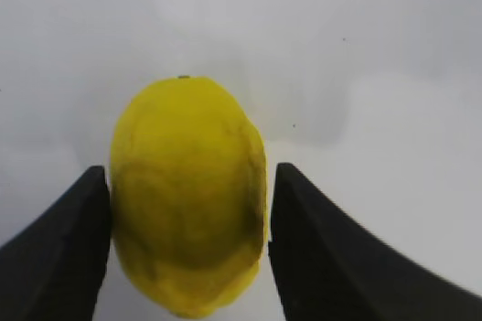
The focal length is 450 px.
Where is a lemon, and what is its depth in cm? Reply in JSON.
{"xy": [187, 163], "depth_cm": 10.7}
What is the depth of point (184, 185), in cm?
10.7
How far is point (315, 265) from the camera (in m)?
0.08
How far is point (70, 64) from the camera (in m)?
0.17
